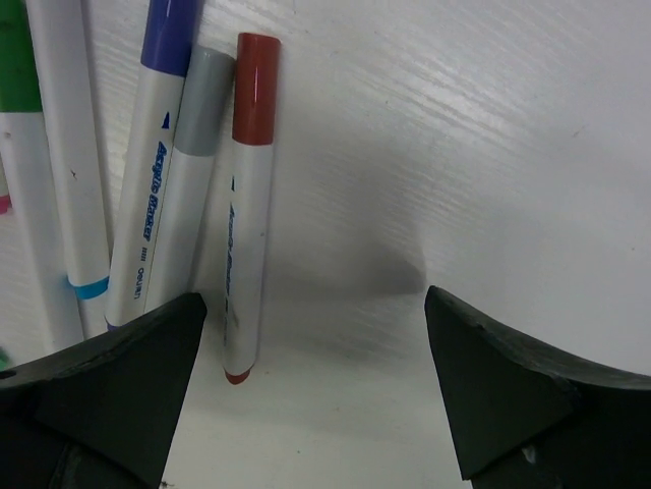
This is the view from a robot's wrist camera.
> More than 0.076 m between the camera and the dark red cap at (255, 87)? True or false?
True.
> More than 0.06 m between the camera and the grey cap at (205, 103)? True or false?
True.
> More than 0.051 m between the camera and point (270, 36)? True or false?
True.
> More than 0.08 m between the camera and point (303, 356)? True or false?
True.
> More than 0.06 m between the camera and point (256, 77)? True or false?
True.
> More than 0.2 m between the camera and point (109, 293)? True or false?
False.
